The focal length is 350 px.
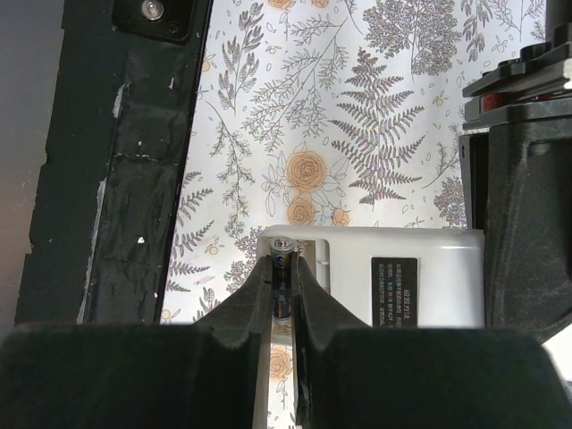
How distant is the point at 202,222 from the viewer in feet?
1.076

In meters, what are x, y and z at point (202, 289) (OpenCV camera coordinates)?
(-0.078, 0.066, 0.327)

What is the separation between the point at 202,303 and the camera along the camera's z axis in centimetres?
32.7

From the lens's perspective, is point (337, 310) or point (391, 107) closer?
point (337, 310)

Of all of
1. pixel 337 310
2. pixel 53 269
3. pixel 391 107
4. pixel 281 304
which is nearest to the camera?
pixel 337 310

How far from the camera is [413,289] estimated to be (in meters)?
0.131

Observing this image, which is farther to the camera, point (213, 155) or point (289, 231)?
point (213, 155)

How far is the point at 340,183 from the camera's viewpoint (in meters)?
0.346

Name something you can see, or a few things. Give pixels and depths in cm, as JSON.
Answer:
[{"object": "remote control", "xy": [392, 277], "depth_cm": 13.2}]

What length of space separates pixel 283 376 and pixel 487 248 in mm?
272

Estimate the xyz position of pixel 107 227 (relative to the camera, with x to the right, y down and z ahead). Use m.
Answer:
(-0.163, 0.008, 0.318)

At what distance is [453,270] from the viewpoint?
0.126 metres

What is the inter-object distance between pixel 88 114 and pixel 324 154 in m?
0.222

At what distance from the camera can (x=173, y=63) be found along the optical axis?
1.078 feet

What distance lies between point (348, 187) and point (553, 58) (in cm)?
26.5

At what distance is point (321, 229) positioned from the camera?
0.142 meters

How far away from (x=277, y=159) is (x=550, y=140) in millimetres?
262

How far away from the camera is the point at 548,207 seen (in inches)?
4.13
